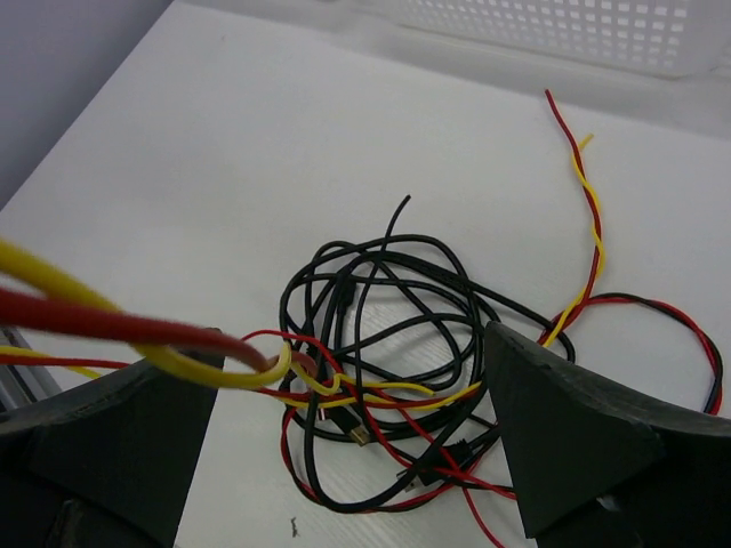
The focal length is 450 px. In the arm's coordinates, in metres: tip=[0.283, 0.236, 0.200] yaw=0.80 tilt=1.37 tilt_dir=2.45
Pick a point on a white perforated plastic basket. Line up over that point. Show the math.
White perforated plastic basket: at (653, 37)
Where the gripper would land: (449, 419)
Gap right in the picture ≈ 0.165 m
Gap up in the picture ≈ 0.219 m
Picture right, in the arm's axes = (cos(yaw), sin(yaw)) = (cos(0.80), sin(0.80)) = (0.697, 0.717)
Picture up, in the arm's axes = (-sin(yaw), cos(yaw)) = (-0.717, 0.697)
Move = gap right × picture right + gap up × picture up = 0.165 × (0.697, 0.717) + 0.219 × (-0.717, 0.697) = (-0.042, 0.271) m
Target = tip + move = (0.283, 0.236) + (-0.042, 0.271) = (0.241, 0.507) m
Distance to move = √((-0.042)² + 0.271²) = 0.274 m
Lined up before the move (within 0.02 m)? 0.274 ≥ 0.02, so no
